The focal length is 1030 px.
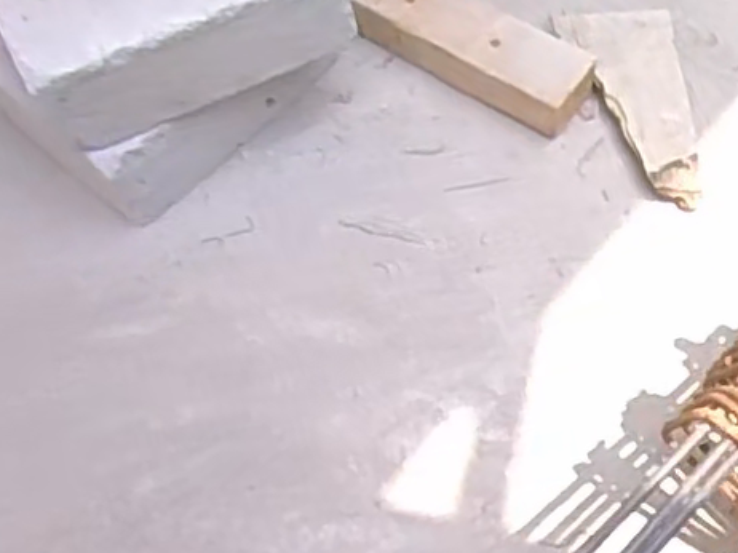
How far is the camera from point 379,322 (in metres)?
0.701

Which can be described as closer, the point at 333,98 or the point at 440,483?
the point at 440,483

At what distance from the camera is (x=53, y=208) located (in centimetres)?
74.7

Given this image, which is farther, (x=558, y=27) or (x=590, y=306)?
(x=558, y=27)

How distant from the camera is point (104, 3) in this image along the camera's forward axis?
65.1cm

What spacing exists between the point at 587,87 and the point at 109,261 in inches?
13.94

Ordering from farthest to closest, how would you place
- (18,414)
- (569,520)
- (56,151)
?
(56,151) → (18,414) → (569,520)

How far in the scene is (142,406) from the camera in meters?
0.691

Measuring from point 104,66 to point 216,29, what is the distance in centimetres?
6.8

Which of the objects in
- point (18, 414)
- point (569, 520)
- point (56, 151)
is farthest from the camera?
point (56, 151)

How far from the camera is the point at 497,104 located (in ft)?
2.474

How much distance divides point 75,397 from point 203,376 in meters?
0.079

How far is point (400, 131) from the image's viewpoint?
768 millimetres

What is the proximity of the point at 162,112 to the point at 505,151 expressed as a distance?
0.238 metres

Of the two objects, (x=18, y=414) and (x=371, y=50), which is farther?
(x=371, y=50)

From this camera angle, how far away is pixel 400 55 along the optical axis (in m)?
0.785

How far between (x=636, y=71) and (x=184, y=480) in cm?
42.8

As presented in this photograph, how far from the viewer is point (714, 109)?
2.450 ft

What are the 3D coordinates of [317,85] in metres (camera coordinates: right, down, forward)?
(-0.036, -0.141, 0.785)

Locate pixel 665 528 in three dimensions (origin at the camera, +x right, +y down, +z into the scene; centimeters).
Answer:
(14.4, 12.3, 48.4)

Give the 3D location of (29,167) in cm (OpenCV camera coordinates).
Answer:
(-23.0, -7.5, 76.3)

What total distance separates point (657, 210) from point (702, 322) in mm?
91

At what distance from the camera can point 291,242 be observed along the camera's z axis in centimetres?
73.7
